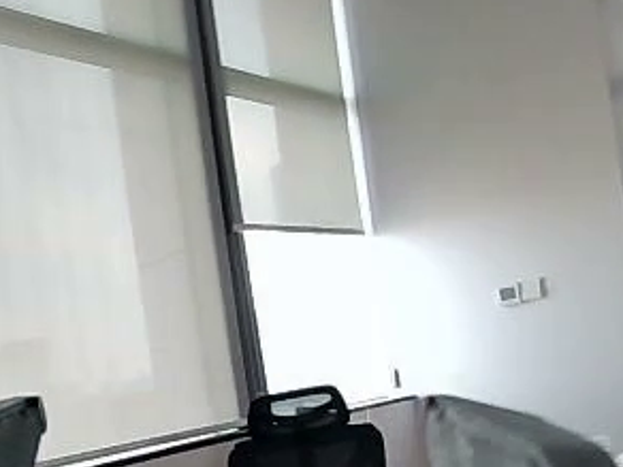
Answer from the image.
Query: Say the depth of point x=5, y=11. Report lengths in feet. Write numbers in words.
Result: six feet
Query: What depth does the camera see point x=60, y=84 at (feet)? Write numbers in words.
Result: seven feet
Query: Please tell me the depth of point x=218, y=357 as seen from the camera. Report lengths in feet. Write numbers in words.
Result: seven feet
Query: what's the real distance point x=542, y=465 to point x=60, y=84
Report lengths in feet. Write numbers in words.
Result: seven feet
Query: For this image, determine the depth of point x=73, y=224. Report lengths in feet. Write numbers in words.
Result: six feet
